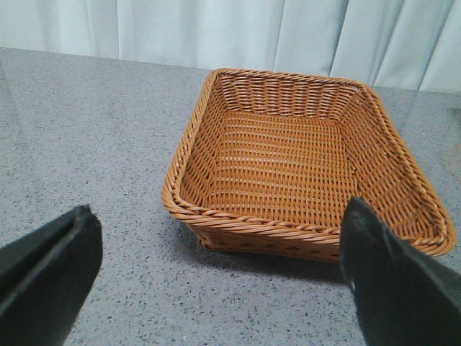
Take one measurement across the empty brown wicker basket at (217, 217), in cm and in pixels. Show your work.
Real size ~ 24.0 cm
Opposite edges: (175, 153), (426, 179)
Size in pixels = sqrt((426 - 175)**2 + (179 - 153)**2) = 252 px
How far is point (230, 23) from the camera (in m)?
0.679
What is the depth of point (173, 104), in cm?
57.5
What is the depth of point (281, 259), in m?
0.326
